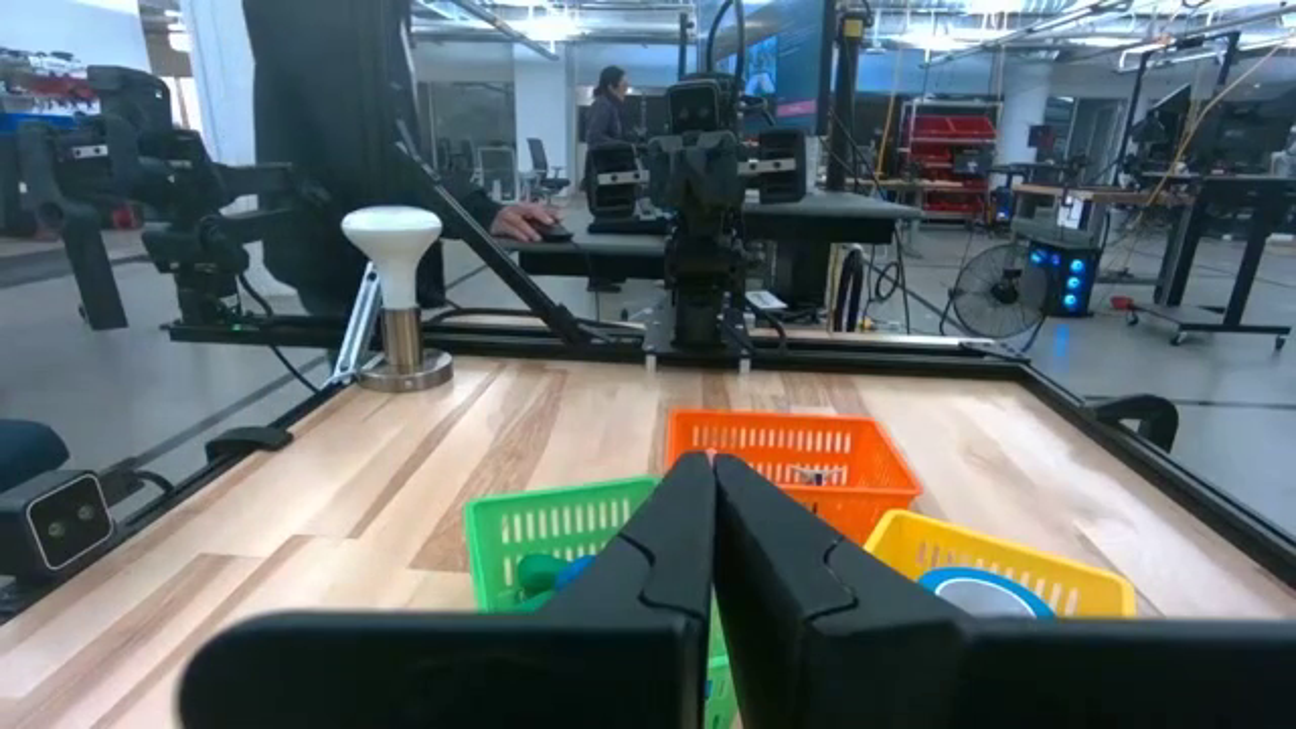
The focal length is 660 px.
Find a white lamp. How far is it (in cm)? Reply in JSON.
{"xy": [393, 231], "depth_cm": 61.8}
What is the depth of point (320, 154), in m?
0.76
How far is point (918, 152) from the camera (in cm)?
398.5
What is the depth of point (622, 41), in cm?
383.3
